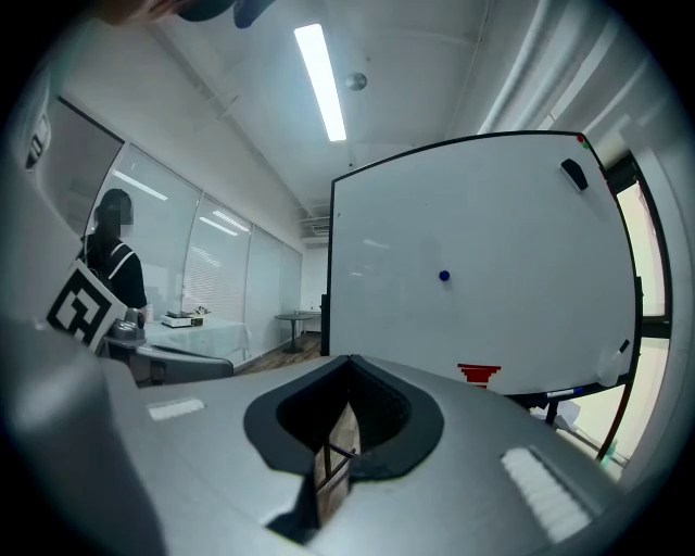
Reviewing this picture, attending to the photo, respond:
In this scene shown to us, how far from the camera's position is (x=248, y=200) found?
2415mm

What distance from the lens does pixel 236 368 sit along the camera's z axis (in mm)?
2013

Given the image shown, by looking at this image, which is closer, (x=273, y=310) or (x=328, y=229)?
(x=273, y=310)

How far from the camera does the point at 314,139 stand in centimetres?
197.0

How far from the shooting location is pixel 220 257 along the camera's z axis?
6.593 ft

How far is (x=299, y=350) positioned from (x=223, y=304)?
5.508 ft

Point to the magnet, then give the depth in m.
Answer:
(443, 276), 0.470 m

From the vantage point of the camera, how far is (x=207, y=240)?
70.49 inches

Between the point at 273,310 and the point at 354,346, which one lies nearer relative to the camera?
the point at 354,346

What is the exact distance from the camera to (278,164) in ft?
8.031

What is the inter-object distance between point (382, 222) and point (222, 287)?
2.451 metres

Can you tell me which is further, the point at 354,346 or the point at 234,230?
the point at 234,230

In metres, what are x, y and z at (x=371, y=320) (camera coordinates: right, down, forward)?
(0.081, 0.168, 0.582)

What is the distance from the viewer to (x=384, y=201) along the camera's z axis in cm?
61.3

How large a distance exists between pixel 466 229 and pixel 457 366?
42.6cm

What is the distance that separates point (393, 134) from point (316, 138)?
1.091 meters

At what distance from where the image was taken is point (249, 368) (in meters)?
2.120

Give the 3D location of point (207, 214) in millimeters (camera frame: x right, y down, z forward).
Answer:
(-1930, -826, 1748)
